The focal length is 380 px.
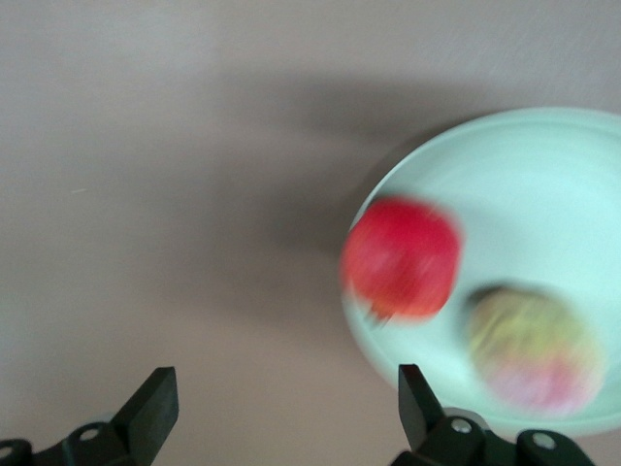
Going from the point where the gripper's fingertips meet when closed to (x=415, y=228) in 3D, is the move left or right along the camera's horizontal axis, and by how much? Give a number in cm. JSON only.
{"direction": "right", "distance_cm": 6.9}

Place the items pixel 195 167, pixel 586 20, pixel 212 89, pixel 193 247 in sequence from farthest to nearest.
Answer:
pixel 193 247 > pixel 195 167 > pixel 212 89 > pixel 586 20

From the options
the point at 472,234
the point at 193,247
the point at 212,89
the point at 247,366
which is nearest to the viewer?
the point at 472,234

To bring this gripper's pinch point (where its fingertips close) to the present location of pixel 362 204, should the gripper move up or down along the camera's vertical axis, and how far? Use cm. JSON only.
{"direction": "up", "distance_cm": 8.2}

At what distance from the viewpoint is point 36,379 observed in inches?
20.44

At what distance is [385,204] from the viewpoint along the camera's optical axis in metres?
0.231

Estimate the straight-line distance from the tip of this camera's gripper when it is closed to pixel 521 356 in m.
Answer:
0.149

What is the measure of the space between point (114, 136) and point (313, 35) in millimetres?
205

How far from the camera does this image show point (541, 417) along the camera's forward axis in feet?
0.887

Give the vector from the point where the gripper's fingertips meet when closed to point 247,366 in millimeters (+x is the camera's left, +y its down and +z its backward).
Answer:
(54, 72, -211)

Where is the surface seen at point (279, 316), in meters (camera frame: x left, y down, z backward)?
(0.030, 0.074, -0.342)

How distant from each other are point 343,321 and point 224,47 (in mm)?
237

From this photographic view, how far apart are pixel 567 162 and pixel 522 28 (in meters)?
0.083

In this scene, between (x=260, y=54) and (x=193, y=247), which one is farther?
(x=193, y=247)

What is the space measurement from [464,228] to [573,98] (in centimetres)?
9.9

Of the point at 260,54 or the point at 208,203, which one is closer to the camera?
the point at 260,54

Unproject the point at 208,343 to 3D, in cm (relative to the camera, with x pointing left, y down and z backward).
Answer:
(10.7, 11.1, -38.4)

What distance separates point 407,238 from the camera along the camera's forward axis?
20.9 cm

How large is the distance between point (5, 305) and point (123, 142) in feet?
1.071

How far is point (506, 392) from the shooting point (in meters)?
0.234

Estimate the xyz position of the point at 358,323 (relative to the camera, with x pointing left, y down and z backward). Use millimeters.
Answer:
(-36, 71, -300)

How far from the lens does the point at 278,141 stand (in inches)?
11.36

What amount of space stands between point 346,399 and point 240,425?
0.454ft

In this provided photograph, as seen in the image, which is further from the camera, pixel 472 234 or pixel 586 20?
pixel 472 234

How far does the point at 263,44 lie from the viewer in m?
0.269

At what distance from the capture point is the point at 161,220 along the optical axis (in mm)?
352

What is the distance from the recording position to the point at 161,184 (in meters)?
0.339
